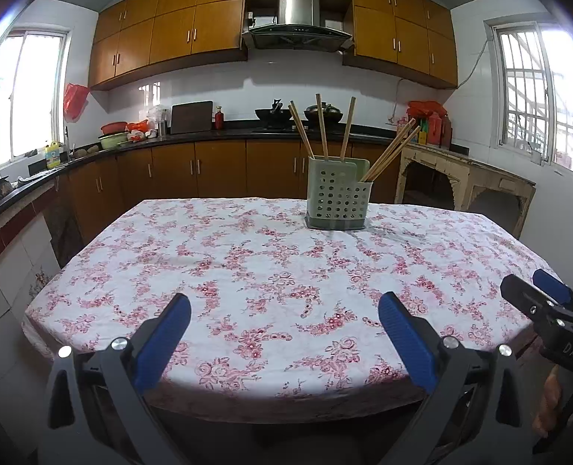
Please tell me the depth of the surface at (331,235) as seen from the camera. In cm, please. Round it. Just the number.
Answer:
45
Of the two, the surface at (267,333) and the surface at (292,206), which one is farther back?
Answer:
surface at (292,206)
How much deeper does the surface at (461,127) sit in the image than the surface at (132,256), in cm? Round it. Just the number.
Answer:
117
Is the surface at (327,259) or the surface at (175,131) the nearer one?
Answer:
surface at (327,259)
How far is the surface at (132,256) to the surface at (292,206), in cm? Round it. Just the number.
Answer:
39
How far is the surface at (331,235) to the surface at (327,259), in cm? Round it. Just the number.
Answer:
9
